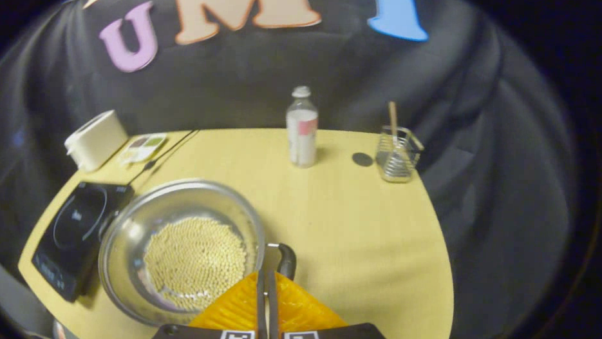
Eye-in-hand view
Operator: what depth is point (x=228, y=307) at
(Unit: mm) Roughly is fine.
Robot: 80 millimetres
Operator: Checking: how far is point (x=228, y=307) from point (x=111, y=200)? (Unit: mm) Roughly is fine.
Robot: 440 millimetres
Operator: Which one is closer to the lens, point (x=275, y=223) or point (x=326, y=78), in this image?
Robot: point (x=275, y=223)
